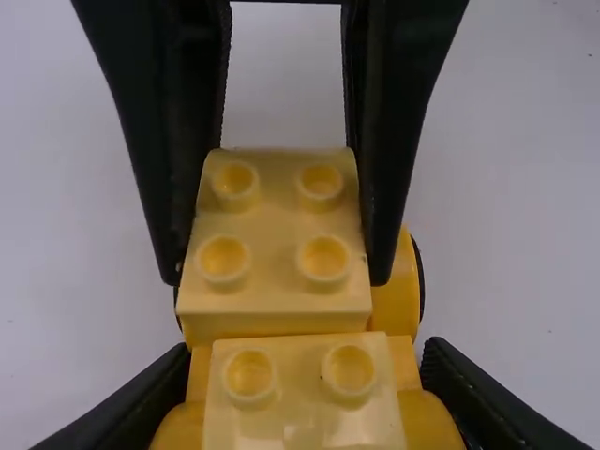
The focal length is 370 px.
How much should the hand move in the plane at right angles to the fingers to point right at the pale yellow block at [201, 353]?
Pointing the fingers straight at the pale yellow block at [201, 353] calls for a shift of 2.1 cm to the left and 2.1 cm up.
